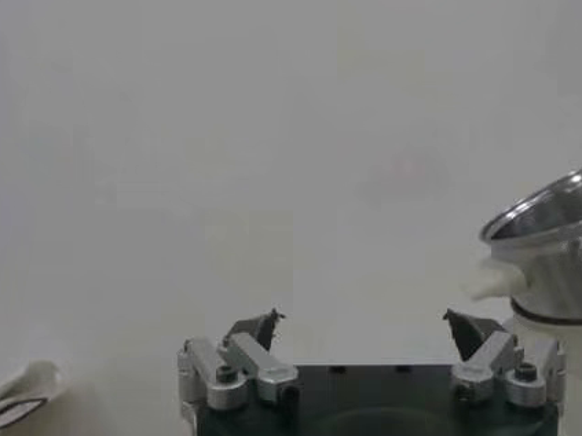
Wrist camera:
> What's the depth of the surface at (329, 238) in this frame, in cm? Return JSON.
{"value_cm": 68.9}
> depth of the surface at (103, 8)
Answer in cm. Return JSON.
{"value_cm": 69.6}
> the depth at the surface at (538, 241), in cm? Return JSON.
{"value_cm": 31.0}
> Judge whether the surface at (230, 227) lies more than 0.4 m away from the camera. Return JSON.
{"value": true}
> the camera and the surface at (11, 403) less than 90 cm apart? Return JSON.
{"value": true}
